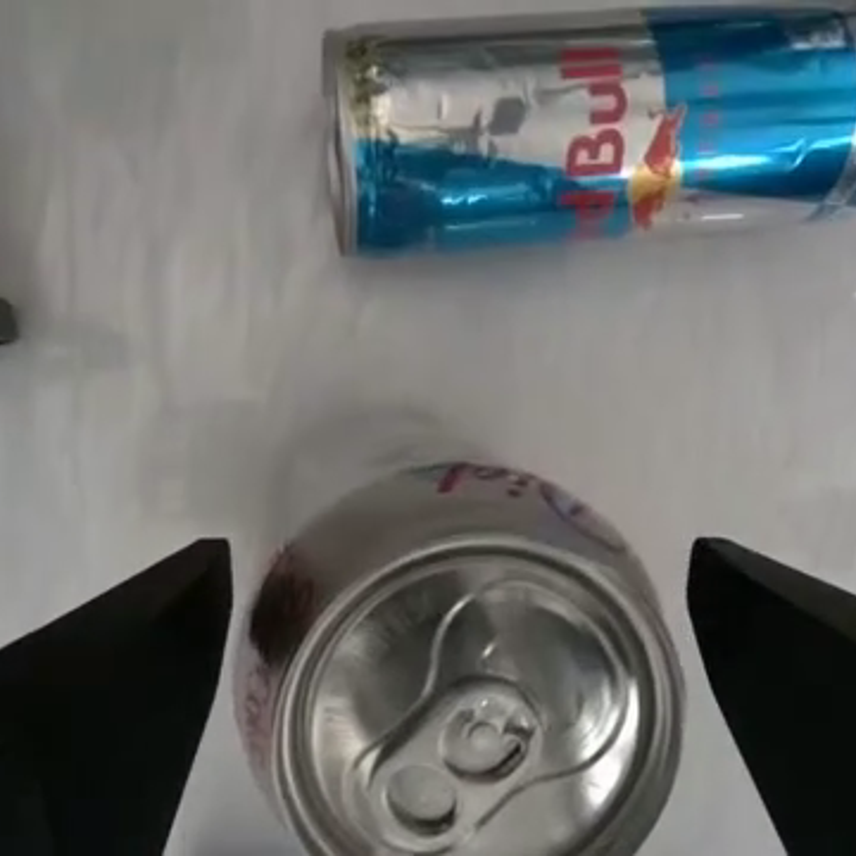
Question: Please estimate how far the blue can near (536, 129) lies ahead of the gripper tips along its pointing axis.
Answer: approximately 77 mm

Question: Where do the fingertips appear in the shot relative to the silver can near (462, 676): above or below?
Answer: above

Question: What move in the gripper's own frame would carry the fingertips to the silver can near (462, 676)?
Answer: 0 mm to the right, 6 mm down, 16 mm back

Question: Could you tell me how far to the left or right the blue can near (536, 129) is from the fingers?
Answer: 22 mm to the right

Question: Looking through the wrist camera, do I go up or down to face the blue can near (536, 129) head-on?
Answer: up

